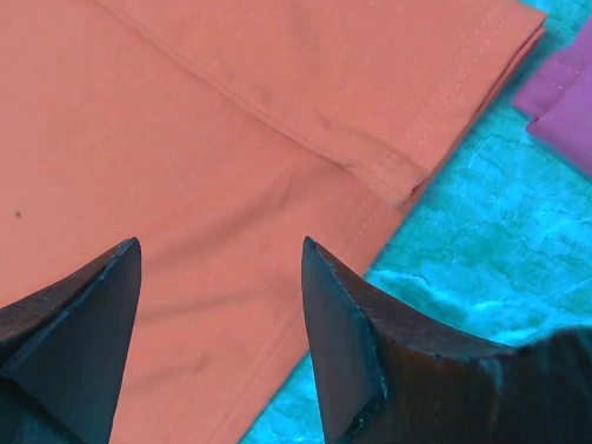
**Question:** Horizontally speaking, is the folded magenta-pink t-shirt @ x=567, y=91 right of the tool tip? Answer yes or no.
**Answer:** Yes.

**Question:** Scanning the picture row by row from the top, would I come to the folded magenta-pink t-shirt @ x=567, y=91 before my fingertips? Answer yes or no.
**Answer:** Yes.

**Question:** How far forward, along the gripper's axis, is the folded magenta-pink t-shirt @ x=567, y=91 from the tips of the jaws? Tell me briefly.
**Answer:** The gripper's remaining advance to be level with the folded magenta-pink t-shirt @ x=567, y=91 is 0.053 m.

